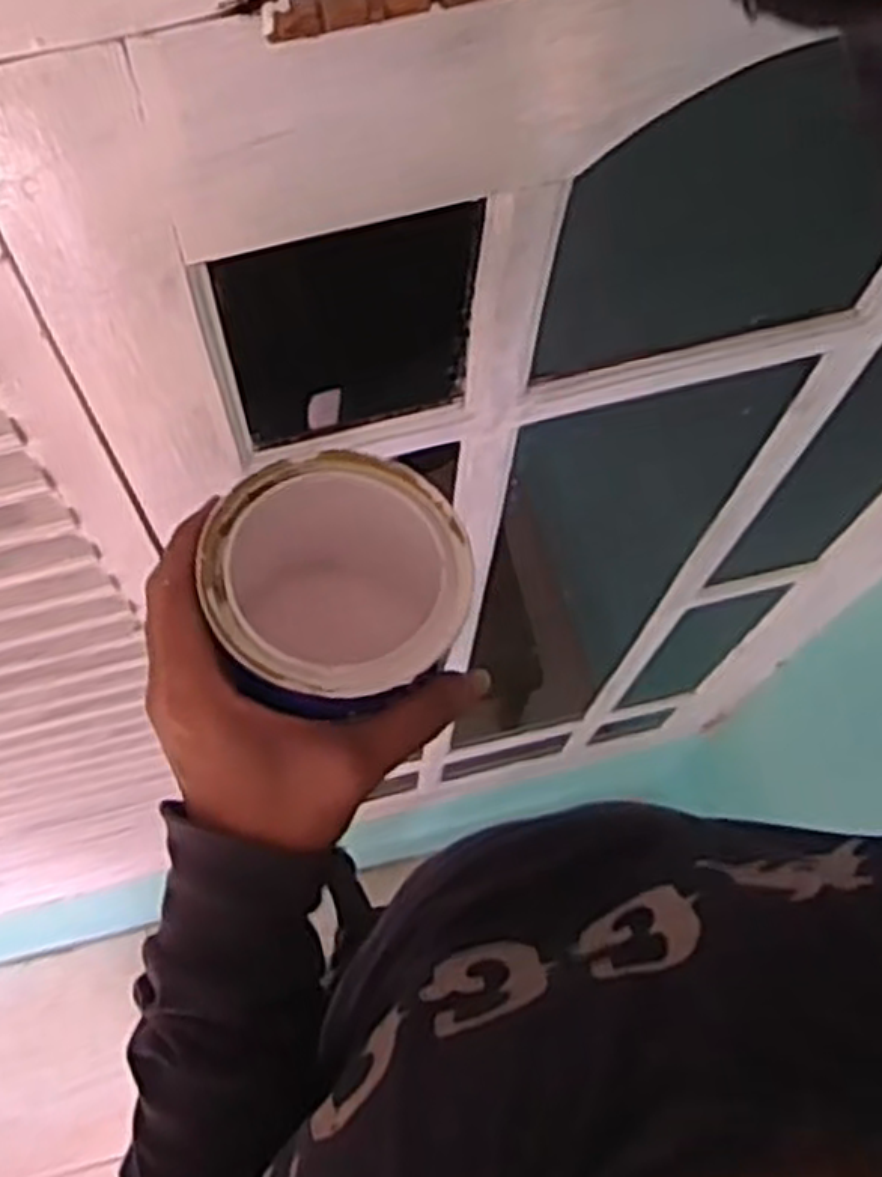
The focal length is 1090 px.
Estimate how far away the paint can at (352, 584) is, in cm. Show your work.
Endpoints: (196, 584), (475, 584)
Actual span ~ 11.2 cm
Apparent span = 475 - 196 = 279 px
Depth = focal length * actual span / apparent span = 1090 * 11.2 / 279 = 43.8 cm
